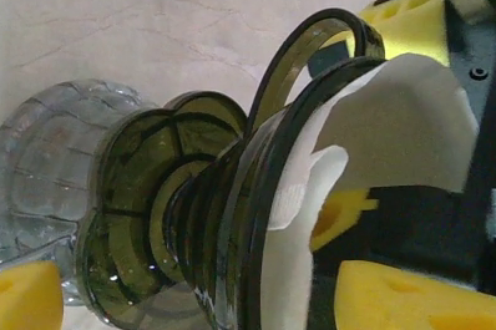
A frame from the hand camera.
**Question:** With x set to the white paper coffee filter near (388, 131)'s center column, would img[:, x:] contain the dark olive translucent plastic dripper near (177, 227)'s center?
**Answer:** no

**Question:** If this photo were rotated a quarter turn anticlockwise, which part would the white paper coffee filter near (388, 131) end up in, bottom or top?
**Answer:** top

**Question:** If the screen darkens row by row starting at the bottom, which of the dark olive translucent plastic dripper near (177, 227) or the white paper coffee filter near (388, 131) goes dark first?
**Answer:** the dark olive translucent plastic dripper

